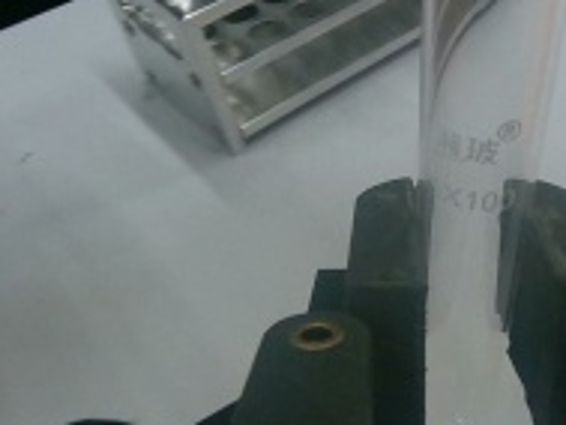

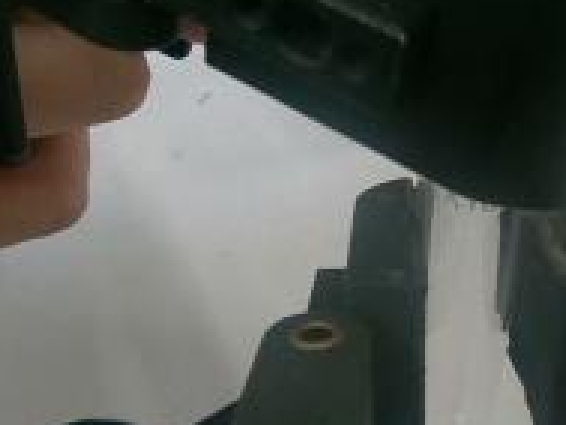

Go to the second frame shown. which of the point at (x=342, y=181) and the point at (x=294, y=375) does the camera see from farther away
point at (x=342, y=181)

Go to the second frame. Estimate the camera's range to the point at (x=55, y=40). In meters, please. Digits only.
0.102

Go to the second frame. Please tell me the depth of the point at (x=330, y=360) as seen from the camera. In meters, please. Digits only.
0.080

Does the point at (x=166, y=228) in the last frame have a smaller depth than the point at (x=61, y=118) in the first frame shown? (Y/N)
Y

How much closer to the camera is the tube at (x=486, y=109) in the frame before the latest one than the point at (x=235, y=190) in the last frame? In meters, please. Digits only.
0.220

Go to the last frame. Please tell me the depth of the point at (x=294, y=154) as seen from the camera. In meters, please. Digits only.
0.292

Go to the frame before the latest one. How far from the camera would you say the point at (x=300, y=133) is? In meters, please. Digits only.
0.323

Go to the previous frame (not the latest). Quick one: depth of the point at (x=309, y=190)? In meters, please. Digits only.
0.293

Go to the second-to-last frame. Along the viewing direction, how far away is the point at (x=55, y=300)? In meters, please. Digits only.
0.284

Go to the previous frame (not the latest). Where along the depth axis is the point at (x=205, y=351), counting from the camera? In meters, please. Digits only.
0.246

